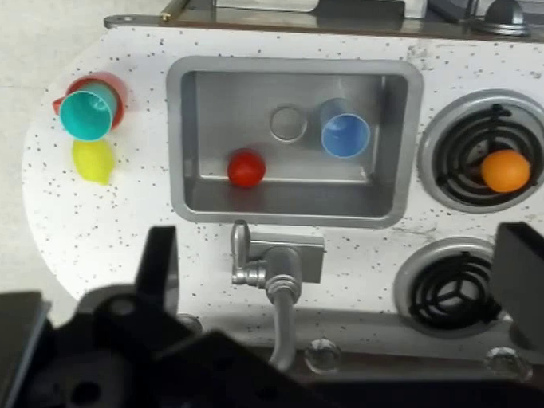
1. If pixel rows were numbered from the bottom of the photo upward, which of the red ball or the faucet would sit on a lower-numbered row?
the faucet
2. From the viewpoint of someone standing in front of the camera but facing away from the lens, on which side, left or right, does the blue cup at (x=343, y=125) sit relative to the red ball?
right
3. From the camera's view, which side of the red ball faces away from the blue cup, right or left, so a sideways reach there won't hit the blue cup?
left
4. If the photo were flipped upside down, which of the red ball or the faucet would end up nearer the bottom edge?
the red ball
